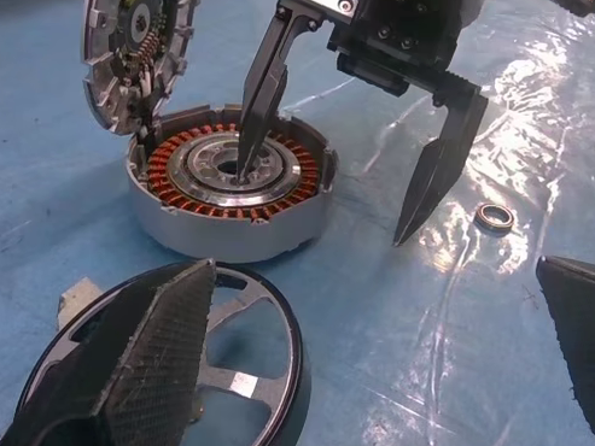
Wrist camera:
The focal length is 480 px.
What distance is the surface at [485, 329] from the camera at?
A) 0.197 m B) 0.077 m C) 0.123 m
A)
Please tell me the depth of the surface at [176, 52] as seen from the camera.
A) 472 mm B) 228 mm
B)
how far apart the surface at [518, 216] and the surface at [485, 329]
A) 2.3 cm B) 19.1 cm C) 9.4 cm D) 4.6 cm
C)
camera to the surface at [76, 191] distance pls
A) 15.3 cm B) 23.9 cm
B)
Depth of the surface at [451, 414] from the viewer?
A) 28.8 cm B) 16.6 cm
B)
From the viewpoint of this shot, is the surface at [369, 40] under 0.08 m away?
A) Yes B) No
B)
